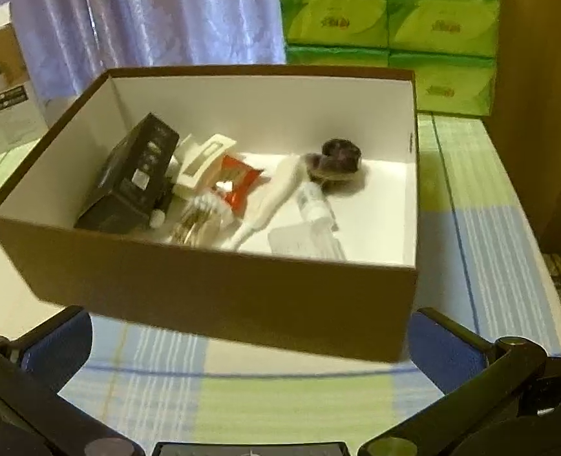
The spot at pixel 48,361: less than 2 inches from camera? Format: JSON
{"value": false}

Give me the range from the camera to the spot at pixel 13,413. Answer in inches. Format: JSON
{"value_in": 2.5}

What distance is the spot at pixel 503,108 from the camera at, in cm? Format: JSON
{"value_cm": 69.2}

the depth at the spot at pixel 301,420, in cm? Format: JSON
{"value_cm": 33.1}

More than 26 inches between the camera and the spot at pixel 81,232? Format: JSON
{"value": false}

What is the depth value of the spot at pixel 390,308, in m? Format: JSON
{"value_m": 0.302}

